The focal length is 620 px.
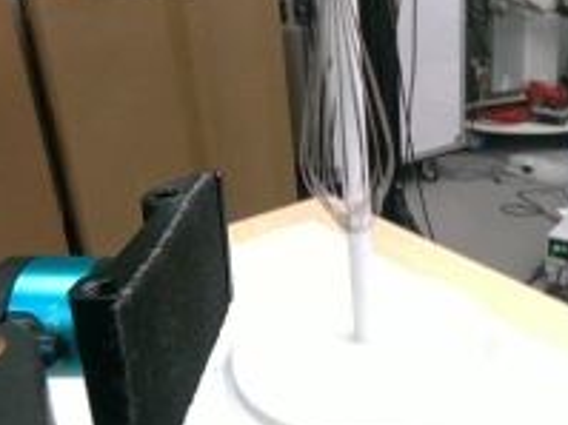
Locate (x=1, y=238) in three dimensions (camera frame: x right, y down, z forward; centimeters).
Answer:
(-83.5, 7.4, 198.1)

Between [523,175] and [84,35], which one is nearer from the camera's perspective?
[84,35]

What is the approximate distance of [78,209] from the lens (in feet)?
6.666

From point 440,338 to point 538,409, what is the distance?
92mm

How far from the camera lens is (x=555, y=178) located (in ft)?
8.284

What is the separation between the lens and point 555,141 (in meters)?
2.977

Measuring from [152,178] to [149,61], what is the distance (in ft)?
1.223

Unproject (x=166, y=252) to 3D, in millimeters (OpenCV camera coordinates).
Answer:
(-14, 5, 81)

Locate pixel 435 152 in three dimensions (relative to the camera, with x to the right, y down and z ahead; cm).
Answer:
(69.3, -27.3, 276.7)

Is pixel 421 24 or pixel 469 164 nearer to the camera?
pixel 421 24

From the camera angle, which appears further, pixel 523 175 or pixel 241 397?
pixel 523 175

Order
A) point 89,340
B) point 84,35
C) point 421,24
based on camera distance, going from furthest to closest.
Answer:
point 421,24 > point 84,35 > point 89,340

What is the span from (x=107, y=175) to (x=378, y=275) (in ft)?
5.101

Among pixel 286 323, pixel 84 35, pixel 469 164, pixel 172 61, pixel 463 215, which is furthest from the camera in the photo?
pixel 469 164

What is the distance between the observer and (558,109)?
283.5cm

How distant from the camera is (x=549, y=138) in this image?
302.9 centimetres

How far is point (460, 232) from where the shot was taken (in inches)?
84.95

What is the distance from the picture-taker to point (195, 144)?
211.4 cm

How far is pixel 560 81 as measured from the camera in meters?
3.197

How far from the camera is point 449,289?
53.9cm

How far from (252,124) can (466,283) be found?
1.685m

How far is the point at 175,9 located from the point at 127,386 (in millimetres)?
2027

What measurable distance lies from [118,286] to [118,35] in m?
1.962
